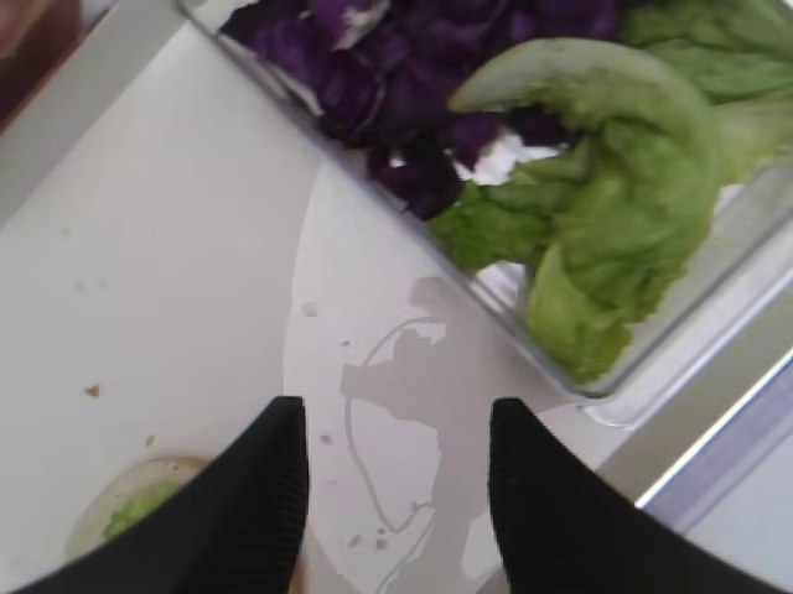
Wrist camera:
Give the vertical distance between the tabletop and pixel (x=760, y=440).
~0.000 metres
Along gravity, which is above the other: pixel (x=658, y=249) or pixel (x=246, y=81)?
pixel (x=658, y=249)
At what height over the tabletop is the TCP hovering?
~0.106 metres
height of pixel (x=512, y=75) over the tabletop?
~0.030 metres
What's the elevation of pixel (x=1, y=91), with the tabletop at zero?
~0.017 metres
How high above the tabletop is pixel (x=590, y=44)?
~0.034 metres
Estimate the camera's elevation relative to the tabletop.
~0.226 metres
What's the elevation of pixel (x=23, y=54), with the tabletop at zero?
~0.020 metres
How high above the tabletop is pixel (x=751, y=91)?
~0.027 metres
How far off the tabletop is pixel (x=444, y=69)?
~0.019 metres
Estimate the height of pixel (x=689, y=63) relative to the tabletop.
~0.027 metres
